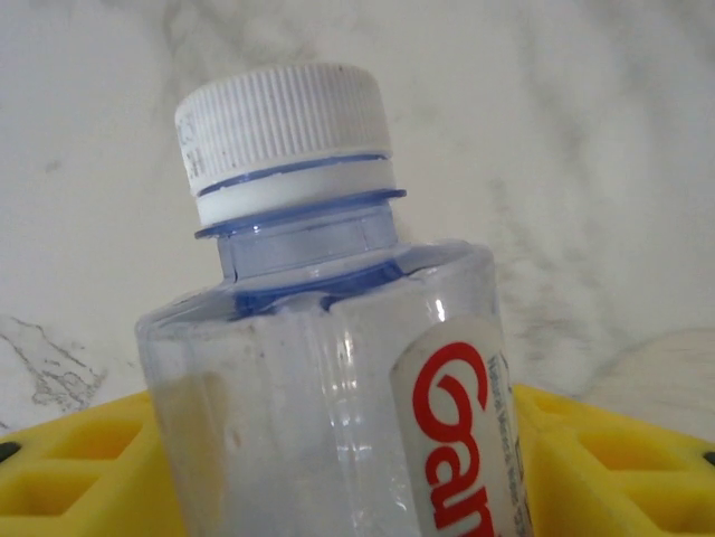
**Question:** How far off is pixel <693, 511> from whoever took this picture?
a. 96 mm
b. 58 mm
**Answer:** b

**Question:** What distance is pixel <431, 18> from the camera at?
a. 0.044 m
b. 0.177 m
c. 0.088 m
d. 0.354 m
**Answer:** b

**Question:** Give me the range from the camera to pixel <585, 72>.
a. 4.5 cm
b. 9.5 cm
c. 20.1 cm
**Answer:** c

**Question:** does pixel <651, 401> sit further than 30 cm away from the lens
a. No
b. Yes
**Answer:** a

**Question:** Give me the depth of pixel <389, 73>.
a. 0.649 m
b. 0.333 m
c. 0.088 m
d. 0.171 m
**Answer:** d

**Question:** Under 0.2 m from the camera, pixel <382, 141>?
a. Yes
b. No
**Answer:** a

